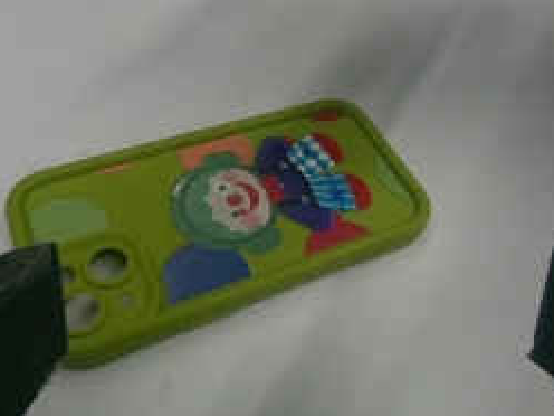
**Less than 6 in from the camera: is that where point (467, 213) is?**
No

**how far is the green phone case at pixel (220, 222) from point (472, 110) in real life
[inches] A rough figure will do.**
6

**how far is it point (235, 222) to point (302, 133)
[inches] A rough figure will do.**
2

